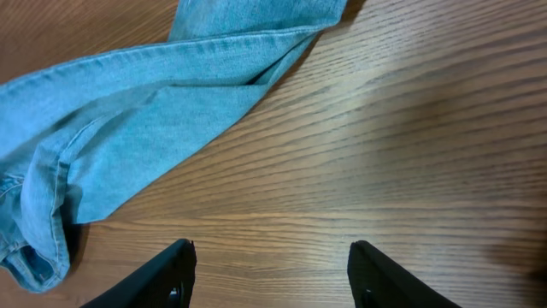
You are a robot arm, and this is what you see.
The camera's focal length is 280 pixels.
tool tip to the jeans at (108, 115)	318 millimeters.
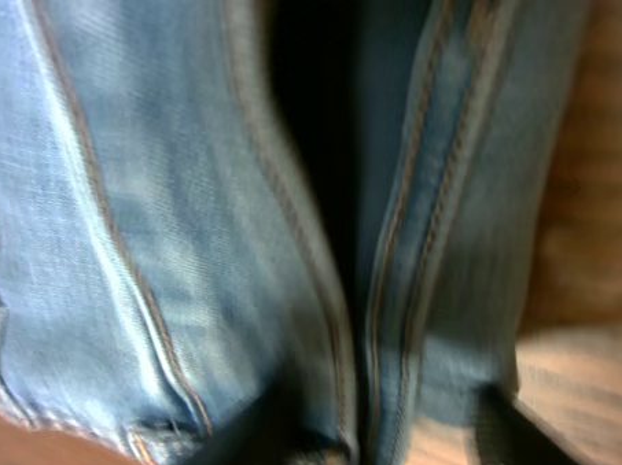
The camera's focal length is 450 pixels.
tool tip to the jeans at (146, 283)	77 millimeters.
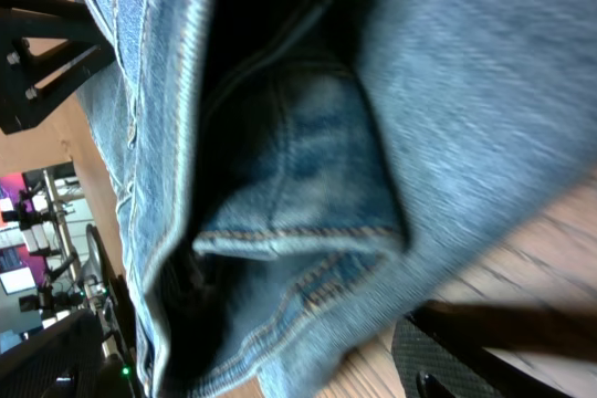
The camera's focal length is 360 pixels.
tool tip to the jeans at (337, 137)	56 millimeters.
